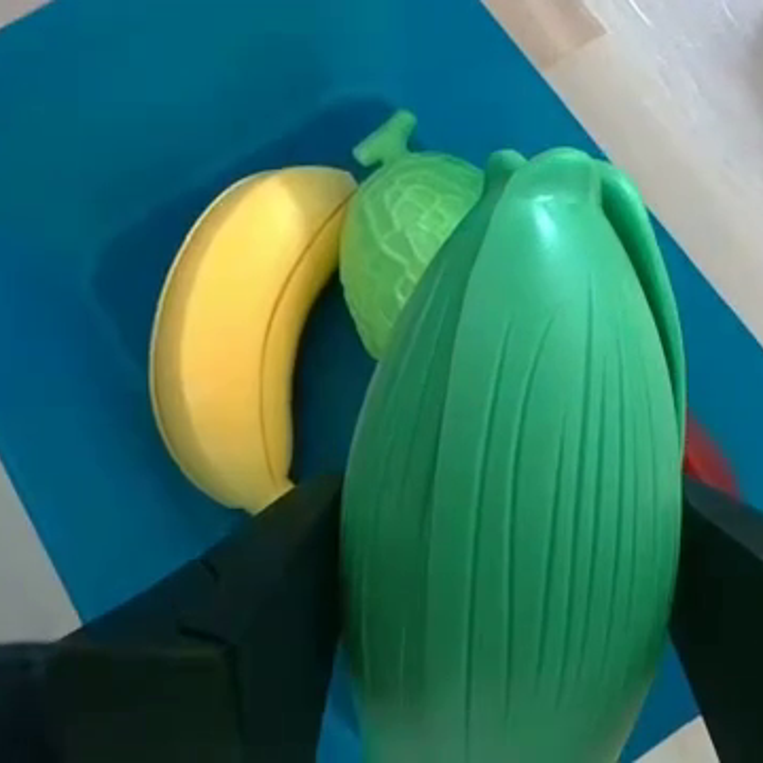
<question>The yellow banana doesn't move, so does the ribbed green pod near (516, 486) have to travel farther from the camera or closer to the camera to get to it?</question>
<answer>farther</answer>
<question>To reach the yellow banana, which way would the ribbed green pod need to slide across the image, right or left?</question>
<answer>left</answer>
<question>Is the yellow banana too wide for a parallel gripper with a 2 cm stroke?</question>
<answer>Yep</answer>
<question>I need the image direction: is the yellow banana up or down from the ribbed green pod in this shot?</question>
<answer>up</answer>
